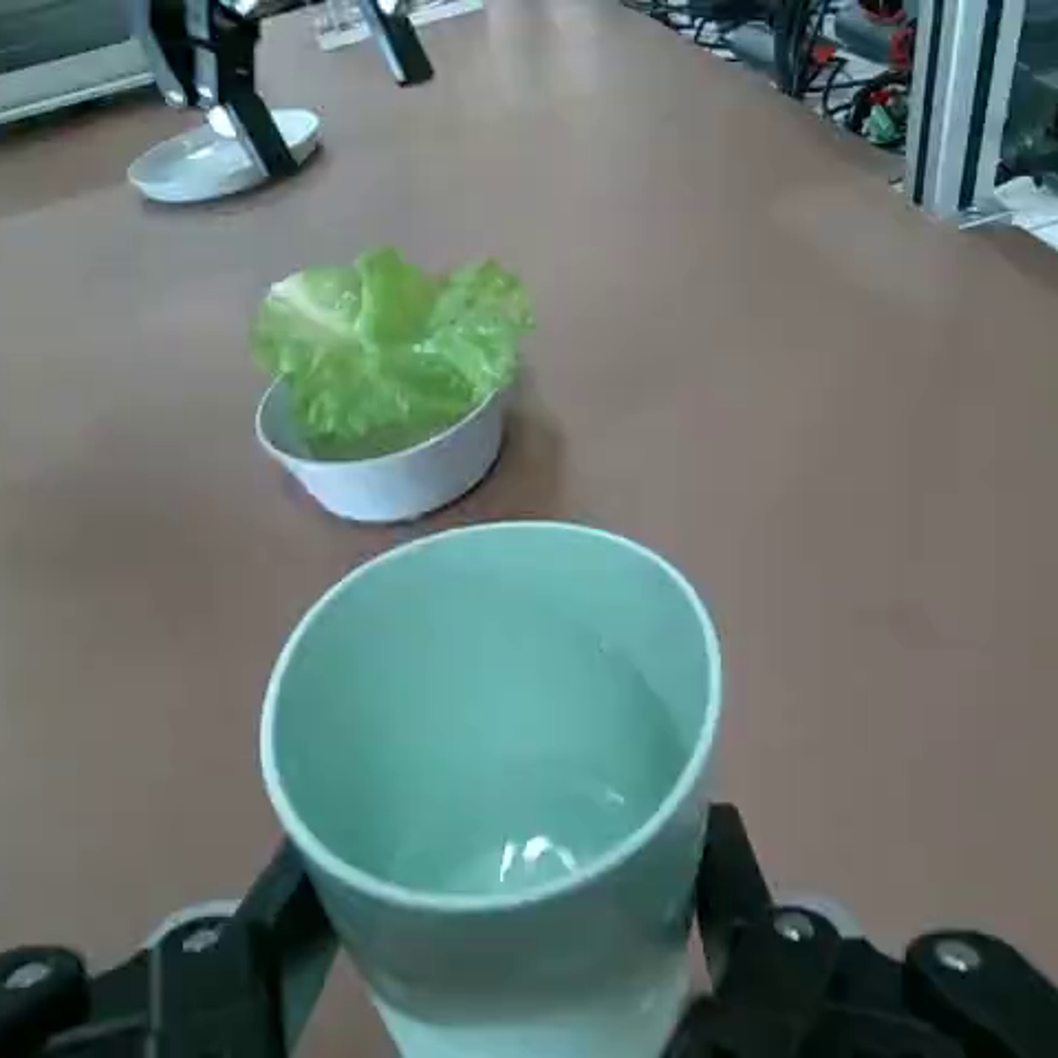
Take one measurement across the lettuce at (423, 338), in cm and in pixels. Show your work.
Real size ≈ 12.5 cm
Edge pixels: (284, 380), (529, 307)
Apparent size = sqrt((529 - 284)^2 + (380 - 307)^2) = 256 px
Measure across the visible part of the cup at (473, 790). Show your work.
Real size ≈ 5.8 cm
Edge pixels: (267, 790), (706, 790)
Apparent size = 706 - 267 = 439 px
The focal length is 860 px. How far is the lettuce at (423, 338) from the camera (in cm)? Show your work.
Distance from the camera = focal length * real size / apparent size = 860 * 12.5 / 256 = 42.0 cm
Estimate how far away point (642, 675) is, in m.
0.153
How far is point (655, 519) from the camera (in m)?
0.372
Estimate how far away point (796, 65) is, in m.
0.729
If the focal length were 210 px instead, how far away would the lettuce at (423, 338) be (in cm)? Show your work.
Distance from the camera = focal length * real size / apparent size = 210 * 12.5 / 256 = 10.3 cm
